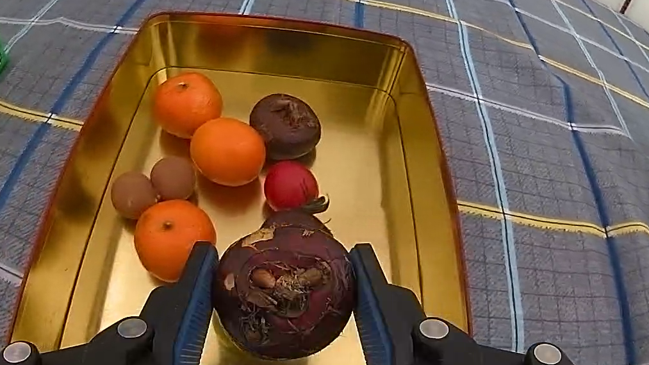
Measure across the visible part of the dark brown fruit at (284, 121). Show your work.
True span: about 4.1 cm
Edge pixels: (270, 95), (303, 155)
Apparent span = sqrt((303 - 270)^2 + (155 - 95)^2) = 68 px
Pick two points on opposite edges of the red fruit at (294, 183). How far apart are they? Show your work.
True span: about 2.7 cm
Edge pixels: (264, 188), (316, 180)
Apparent span = sqrt((316 - 264)^2 + (188 - 180)^2) = 53 px
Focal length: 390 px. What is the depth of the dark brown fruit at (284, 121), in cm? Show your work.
Depth = focal length * true span / apparent span = 390 * 4.1 / 68 = 23.5 cm
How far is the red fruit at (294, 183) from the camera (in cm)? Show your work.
Depth = focal length * true span / apparent span = 390 * 2.7 / 53 = 19.9 cm
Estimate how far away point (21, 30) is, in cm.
30.9
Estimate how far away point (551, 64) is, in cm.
35.1
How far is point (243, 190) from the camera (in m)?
0.22
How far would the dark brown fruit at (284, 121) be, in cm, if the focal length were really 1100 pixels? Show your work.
Depth = focal length * true span / apparent span = 1100 * 4.1 / 68 = 66.3 cm
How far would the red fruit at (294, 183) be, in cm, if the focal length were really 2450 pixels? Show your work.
Depth = focal length * true span / apparent span = 2450 * 2.7 / 53 = 124.8 cm
